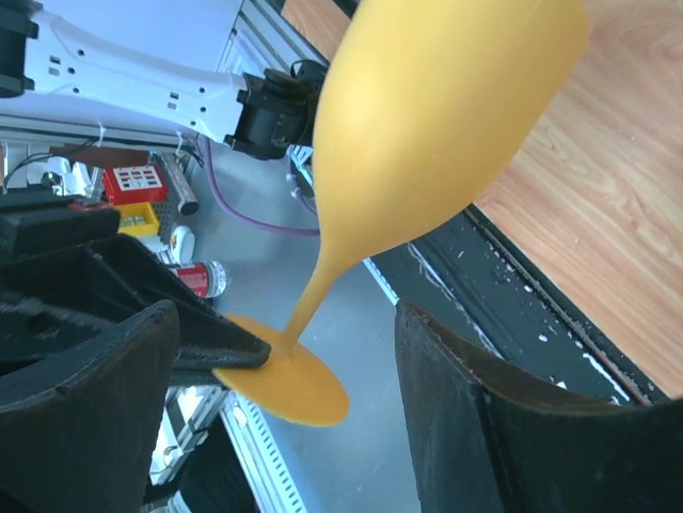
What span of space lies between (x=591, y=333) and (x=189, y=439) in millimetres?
764

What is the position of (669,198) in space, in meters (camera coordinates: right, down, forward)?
(0.229, -0.041, 0.341)

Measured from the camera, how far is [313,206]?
610 mm

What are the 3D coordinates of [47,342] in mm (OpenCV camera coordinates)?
(-89, 26, 131)

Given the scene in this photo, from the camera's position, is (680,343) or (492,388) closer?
(492,388)

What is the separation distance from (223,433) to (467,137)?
89.4 cm

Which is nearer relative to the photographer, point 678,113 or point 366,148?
point 366,148

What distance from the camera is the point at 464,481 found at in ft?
0.265

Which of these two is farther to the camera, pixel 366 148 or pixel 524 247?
pixel 524 247

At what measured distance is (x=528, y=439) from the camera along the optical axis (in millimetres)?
58

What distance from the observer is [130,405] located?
0.341ft

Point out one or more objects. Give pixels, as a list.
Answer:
- yellow wine glass [428, 118]

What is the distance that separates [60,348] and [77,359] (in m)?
0.055

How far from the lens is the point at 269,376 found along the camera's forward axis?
0.176 meters

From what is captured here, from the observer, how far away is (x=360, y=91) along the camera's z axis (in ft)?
0.506

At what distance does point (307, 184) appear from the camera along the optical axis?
61.6cm

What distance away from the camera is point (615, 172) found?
0.364m

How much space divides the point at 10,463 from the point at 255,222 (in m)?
0.657
